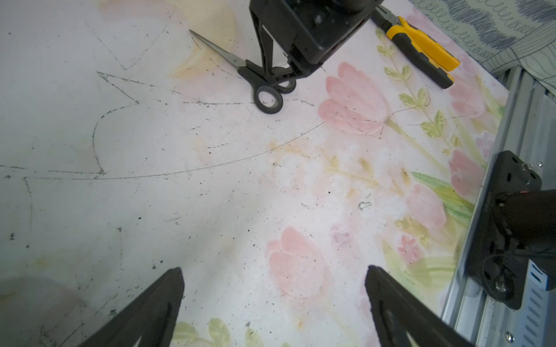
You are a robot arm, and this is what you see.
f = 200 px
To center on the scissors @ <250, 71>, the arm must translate left.
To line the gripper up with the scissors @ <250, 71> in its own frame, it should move 29 millimetres left and 81 millimetres up.
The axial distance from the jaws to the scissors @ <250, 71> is 187 millimetres.
